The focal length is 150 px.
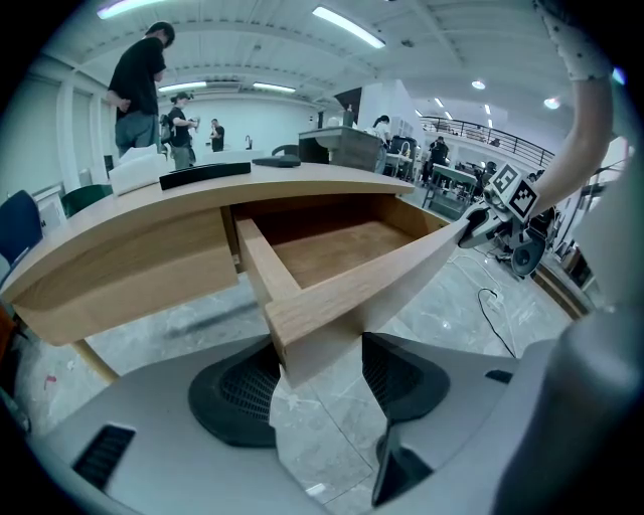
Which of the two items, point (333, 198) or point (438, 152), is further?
point (438, 152)

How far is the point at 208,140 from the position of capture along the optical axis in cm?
340.4

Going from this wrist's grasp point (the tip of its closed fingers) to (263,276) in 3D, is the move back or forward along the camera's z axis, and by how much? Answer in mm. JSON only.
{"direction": "back", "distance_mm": 26}

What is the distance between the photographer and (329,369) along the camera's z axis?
383 mm

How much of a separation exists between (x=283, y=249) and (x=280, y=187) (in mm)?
69

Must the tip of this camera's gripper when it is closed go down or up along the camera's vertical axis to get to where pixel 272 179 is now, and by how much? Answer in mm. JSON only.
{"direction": "up", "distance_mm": 132}

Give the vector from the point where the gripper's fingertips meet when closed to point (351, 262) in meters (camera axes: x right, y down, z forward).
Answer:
(0.028, -0.050, 0.061)

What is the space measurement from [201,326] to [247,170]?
0.539 meters

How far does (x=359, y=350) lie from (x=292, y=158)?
0.555 m

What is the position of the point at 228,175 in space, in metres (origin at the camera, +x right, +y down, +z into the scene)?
(-0.116, -0.107, 0.162)

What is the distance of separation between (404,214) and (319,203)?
195 mm

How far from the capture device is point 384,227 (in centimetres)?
27.2

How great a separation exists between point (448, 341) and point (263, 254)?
2.407ft

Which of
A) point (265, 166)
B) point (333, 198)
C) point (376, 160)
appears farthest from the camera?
point (376, 160)

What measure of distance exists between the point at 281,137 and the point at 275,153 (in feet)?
11.747

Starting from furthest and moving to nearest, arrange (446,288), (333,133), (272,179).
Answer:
(333,133), (446,288), (272,179)

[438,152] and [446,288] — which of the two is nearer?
[446,288]

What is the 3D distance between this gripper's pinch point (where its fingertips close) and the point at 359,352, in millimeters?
419

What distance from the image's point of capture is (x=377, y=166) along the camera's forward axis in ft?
8.423

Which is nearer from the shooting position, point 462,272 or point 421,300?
point 421,300

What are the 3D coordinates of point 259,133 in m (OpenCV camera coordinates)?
(-2.058, -4.240, 4.040)

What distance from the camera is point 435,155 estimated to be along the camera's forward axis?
2670 millimetres

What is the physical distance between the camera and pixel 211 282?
173 millimetres

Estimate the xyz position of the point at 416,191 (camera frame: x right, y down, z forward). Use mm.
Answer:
(1942, -1376, 2647)

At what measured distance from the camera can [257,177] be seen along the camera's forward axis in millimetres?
148

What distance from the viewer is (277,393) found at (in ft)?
1.034

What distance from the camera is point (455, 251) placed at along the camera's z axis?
1.085 metres
